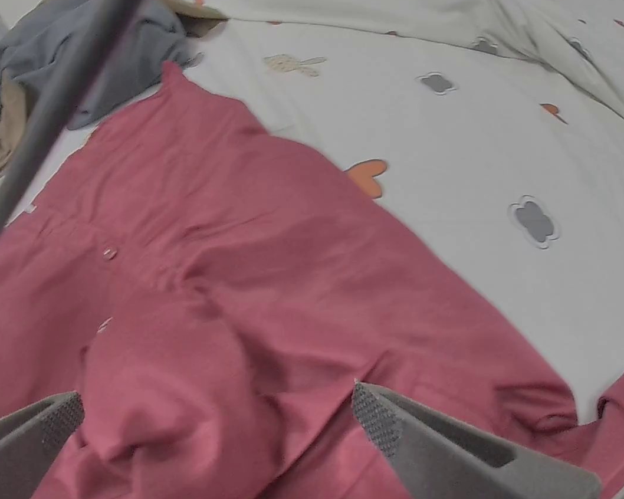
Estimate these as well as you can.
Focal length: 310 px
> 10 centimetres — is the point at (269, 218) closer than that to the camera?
no
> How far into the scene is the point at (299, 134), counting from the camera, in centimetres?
27.9 centimetres
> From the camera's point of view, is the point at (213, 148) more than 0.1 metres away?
yes
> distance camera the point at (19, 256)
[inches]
7.4 inches
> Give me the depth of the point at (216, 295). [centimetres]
18.3 centimetres
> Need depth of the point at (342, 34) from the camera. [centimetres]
41.4 centimetres
